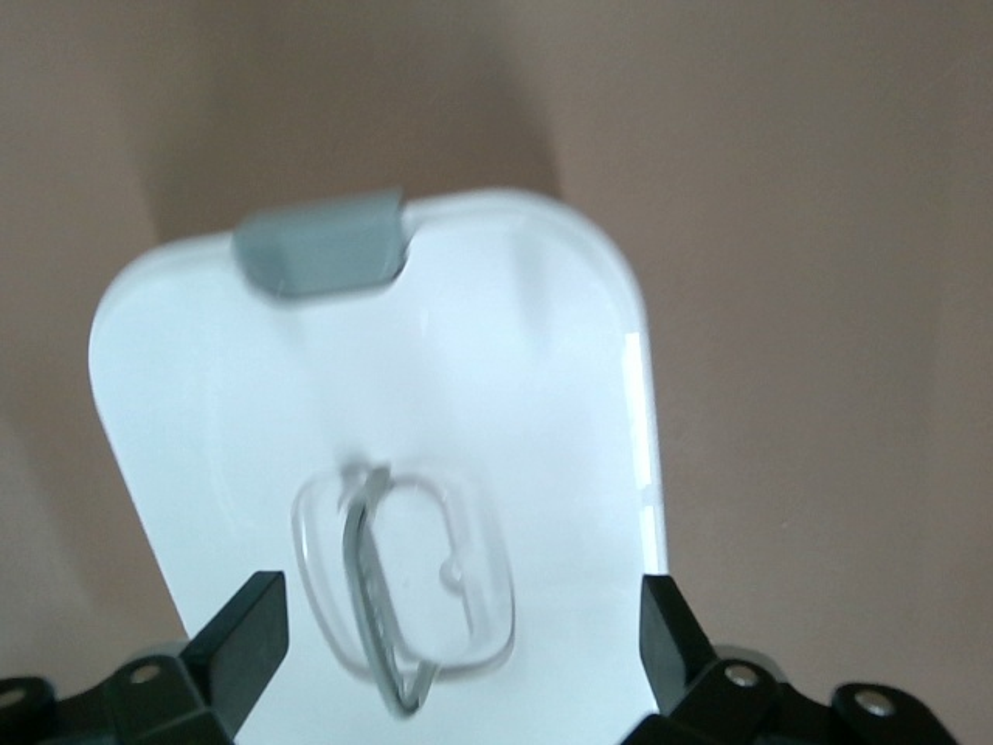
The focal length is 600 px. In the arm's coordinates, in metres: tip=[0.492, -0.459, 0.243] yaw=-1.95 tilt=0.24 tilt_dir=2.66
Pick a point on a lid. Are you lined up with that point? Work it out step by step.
Lid: pixel (415, 433)
Going straight down, the gripper lands at: (482, 452)
Offset right in the picture ~ -0.027 m
Offset up in the picture ~ 0.010 m
Picture right, in the arm's axes = (cos(yaw), sin(yaw)) = (cos(-1.95), sin(-1.95)) = (-0.370, -0.929)
Picture up, in the arm's axes = (-sin(yaw), cos(yaw)) = (0.929, -0.370)
Move = offset right * picture right + offset up * picture up = -0.027 * (-0.370, -0.929) + 0.010 * (0.929, -0.370) = (0.019, 0.021) m
Goal = tip + move = (0.492, -0.459) + (0.019, 0.021) = (0.511, -0.438) m
Length of the move = sqrt(0.019**2 + 0.021**2) = 0.028 m
Lined up (within 0.02 m)? 0.028 >= 0.02, so no
